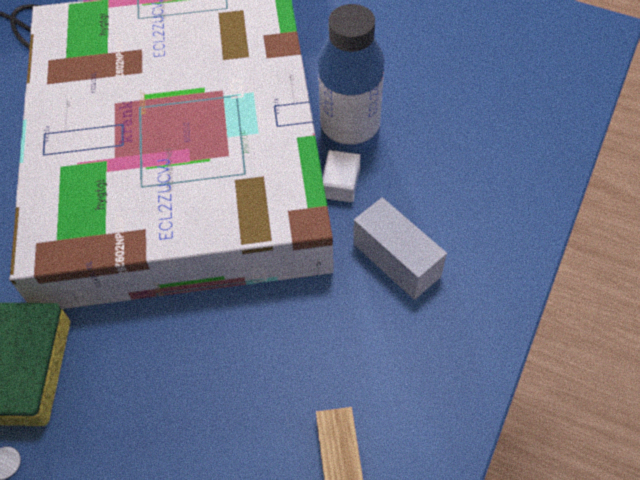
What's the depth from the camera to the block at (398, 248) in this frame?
Roughly 49.1 centimetres.

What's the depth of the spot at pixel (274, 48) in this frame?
Roughly 56.5 centimetres.

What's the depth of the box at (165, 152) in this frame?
Roughly 51.6 centimetres.

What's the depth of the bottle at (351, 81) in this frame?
Roughly 50.2 centimetres.

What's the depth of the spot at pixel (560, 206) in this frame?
Roughly 54.2 centimetres.

